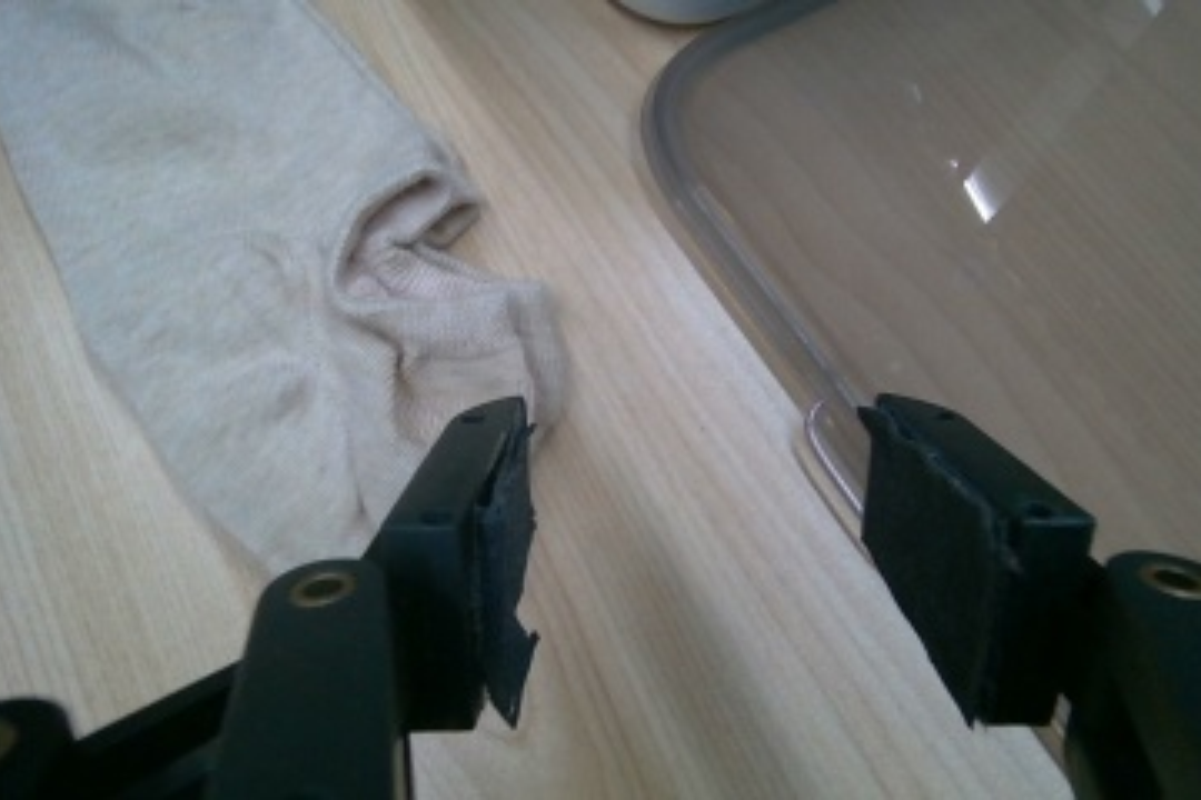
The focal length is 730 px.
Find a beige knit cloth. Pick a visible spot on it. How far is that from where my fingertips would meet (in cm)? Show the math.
Where the fingertips would meet: at (693, 442), depth ≈ 11.2 cm
Beige knit cloth: at (245, 191), depth ≈ 17.5 cm
Ahead = object depth - fingertip depth = 17.5 - 11.2 = 6.3 cm
Right of the fingertips ≈ -10.3 cm
Down from the fingertips ≈ -5.7 cm
Distance = sqrt(ahead^2 + right^2 + down^2) = sqrt(6.3^2 + (-10.3)^2 + (-5.7)^2) = 13.4 cm
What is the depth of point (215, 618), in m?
0.144
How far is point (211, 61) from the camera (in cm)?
18.7
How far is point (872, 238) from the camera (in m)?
0.179
